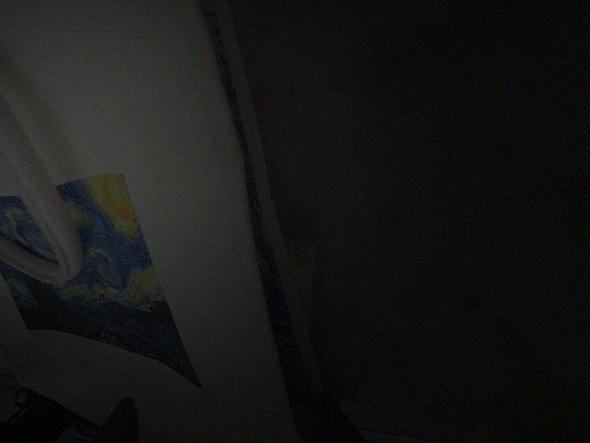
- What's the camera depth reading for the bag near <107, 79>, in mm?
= 130
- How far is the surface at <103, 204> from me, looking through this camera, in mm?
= 181
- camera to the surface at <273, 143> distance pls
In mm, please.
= 205
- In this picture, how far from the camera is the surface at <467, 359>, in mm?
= 231
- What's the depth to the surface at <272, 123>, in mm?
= 200
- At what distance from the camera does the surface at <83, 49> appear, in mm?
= 122
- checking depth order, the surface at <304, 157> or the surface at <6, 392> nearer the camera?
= surface at <304, 157>
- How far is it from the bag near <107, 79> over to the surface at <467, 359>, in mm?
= 242
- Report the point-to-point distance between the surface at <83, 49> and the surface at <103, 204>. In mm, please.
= 85
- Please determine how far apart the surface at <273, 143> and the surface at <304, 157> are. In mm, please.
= 20
